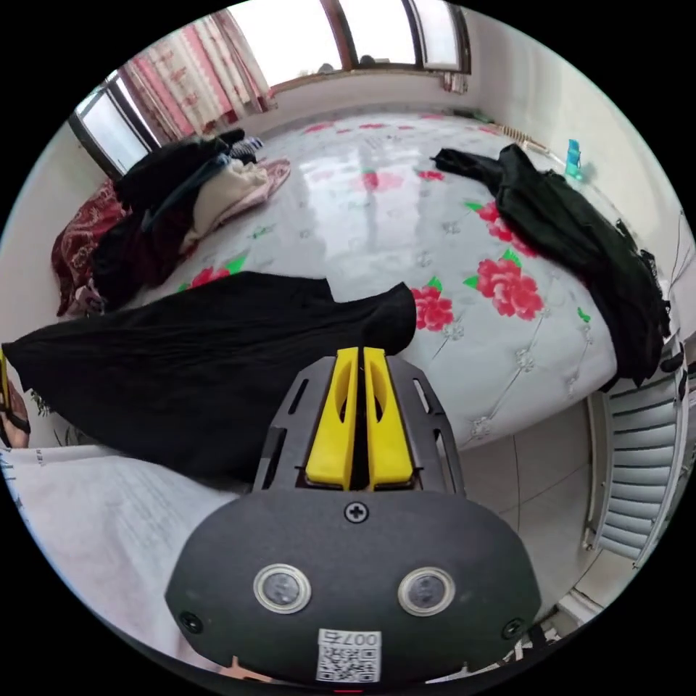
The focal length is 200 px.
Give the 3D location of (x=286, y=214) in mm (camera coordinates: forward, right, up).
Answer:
(455, -163, 369)

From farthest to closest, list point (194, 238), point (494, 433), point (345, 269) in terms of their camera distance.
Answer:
point (194, 238)
point (345, 269)
point (494, 433)

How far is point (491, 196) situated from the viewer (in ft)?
1.22

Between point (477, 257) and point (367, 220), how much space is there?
0.24m

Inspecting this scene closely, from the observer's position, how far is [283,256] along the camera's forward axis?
1.299 feet

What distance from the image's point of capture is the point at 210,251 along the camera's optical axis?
48.5cm

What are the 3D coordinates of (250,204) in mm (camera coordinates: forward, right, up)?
(477, -295, 453)

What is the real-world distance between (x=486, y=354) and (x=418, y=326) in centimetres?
11.1

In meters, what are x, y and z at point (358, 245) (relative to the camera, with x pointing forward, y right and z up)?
(0.367, 0.021, 0.213)

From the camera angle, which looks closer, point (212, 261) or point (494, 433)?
point (494, 433)

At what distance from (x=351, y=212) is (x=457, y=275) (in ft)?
0.93

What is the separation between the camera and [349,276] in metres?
0.34

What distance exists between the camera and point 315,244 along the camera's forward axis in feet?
1.28

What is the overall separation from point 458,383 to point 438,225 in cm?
32.9

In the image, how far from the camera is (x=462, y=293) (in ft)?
0.98

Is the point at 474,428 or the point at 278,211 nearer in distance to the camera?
the point at 474,428

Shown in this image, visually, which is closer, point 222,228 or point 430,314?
point 430,314

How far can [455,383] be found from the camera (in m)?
0.26

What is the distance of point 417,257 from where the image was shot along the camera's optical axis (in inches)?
13.22

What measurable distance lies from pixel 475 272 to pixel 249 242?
0.53 metres

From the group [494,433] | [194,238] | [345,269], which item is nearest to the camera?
[494,433]

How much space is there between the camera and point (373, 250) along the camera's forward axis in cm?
35.7

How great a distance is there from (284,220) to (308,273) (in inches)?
9.06
